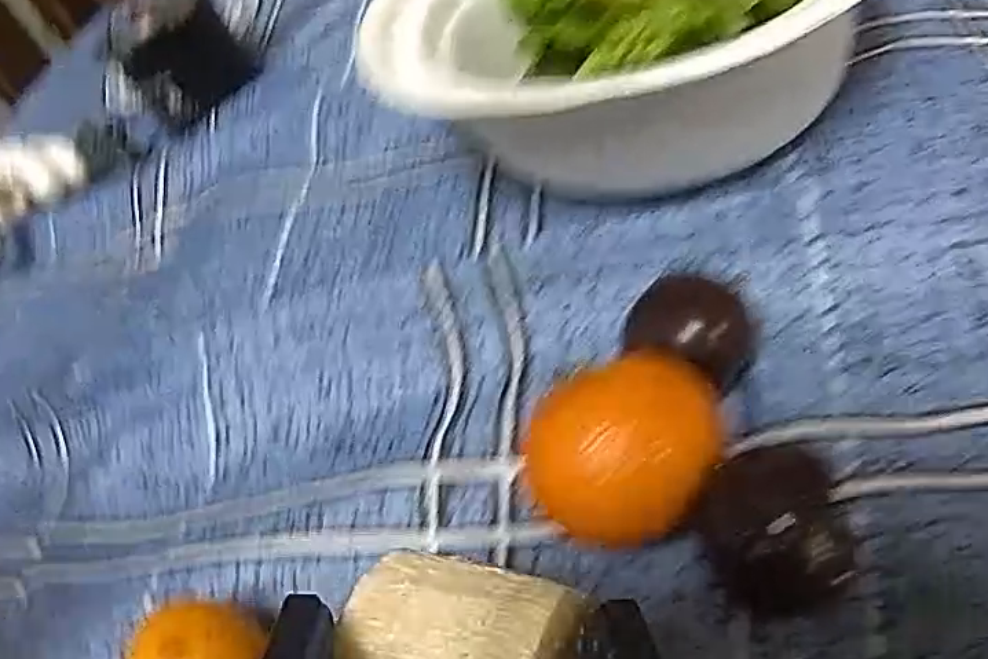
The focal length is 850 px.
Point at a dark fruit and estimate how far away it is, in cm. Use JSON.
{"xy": [690, 317], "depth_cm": 15.6}
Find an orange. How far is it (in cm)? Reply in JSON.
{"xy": [621, 447], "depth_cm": 13.6}
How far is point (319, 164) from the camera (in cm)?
28.7
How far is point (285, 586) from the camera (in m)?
0.180
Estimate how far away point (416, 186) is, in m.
0.253
